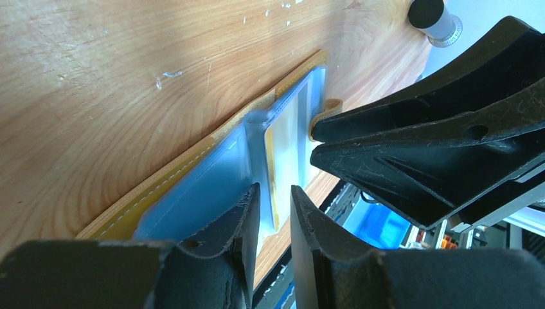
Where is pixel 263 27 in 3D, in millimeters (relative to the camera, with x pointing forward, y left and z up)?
(118, 6, 55)

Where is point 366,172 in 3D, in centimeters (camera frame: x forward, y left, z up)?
(15.8, -5.1, -0.8)

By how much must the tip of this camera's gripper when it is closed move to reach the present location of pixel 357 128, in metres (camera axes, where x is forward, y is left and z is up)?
(0.026, -0.052, 0.036)

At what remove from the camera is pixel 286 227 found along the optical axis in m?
0.241

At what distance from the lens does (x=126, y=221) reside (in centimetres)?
8.9

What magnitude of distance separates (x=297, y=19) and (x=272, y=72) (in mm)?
30

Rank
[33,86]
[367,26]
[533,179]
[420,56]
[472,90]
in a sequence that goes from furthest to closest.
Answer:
[420,56], [367,26], [472,90], [533,179], [33,86]

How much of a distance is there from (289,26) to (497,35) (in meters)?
0.110

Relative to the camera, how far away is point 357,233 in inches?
29.92

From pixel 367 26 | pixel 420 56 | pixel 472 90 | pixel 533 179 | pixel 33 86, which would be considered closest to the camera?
pixel 33 86

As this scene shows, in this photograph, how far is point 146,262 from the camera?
3.2 centimetres

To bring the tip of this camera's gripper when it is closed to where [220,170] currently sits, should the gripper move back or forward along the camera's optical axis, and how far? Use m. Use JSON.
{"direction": "back", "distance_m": 0.035}

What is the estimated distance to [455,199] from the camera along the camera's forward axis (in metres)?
0.146

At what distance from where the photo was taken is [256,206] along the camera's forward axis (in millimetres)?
124

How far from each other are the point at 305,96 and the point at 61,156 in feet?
0.390

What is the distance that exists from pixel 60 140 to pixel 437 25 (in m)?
0.383

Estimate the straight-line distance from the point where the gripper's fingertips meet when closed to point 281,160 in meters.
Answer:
0.018

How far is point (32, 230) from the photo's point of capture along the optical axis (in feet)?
0.235

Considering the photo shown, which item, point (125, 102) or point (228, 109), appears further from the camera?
point (228, 109)

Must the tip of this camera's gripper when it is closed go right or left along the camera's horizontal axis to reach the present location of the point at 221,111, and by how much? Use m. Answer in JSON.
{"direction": "left", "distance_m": 0.022}

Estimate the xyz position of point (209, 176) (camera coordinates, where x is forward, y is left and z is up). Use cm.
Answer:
(11.0, 2.7, -0.8)

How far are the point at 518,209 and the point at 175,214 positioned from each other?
0.546ft

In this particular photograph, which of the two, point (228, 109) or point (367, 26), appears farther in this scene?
point (367, 26)

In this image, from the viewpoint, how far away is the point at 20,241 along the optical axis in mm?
70

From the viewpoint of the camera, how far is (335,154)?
0.153 metres

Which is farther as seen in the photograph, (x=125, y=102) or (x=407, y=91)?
(x=407, y=91)

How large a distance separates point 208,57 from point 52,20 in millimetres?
47
